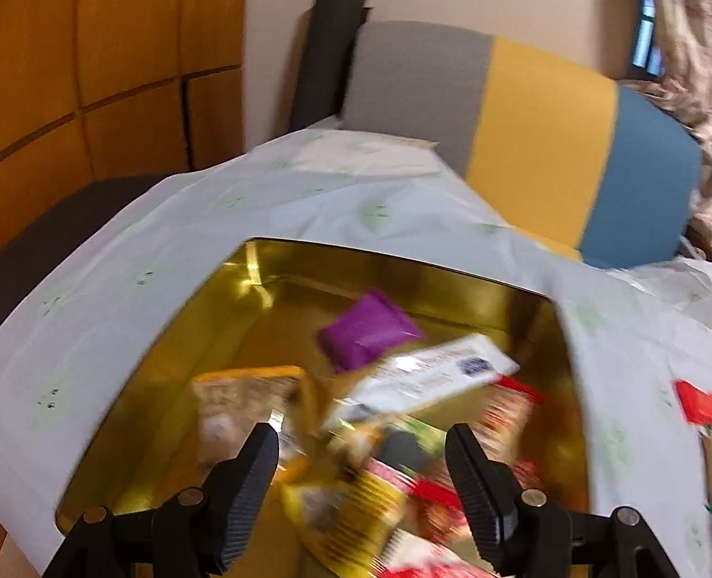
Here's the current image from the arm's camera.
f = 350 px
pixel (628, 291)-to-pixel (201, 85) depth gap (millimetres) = 556
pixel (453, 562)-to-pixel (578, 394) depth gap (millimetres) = 50
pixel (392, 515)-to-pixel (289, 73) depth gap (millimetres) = 1007
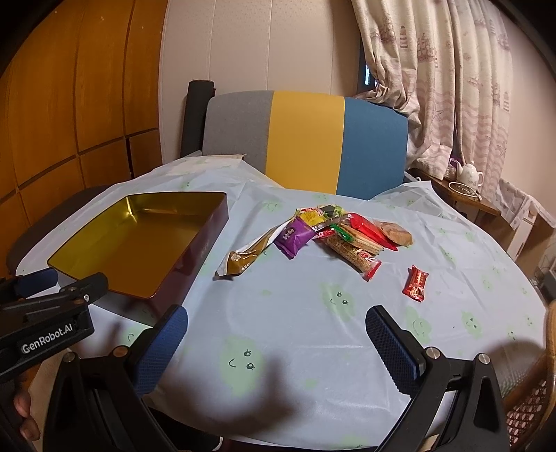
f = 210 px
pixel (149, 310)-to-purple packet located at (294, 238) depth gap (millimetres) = 147
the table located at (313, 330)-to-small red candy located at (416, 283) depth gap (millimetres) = 52
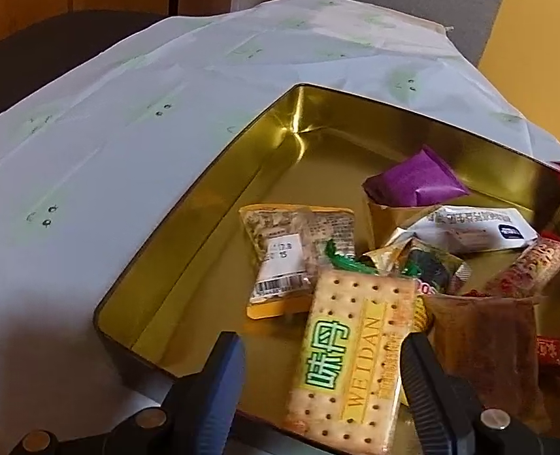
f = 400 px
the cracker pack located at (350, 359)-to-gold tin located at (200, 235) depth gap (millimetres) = 84
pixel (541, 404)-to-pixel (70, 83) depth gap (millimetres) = 237
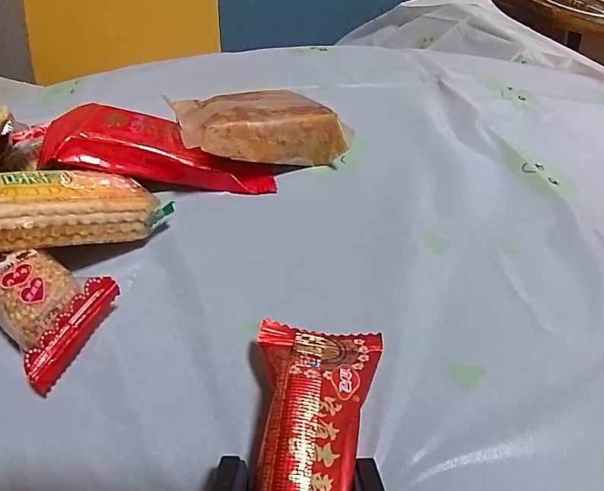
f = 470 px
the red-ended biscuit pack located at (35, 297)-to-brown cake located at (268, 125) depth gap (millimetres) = 79
